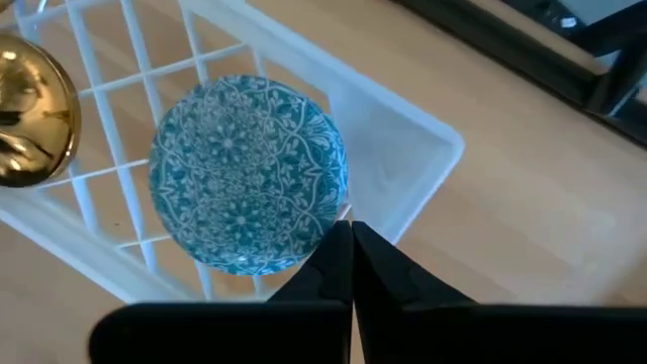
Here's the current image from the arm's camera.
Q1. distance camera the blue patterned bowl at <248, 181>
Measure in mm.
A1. 101 mm

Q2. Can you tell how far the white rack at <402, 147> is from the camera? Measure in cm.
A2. 12.7 cm

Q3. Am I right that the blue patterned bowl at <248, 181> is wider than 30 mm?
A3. yes

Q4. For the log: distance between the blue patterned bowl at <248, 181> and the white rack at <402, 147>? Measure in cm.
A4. 6.1 cm

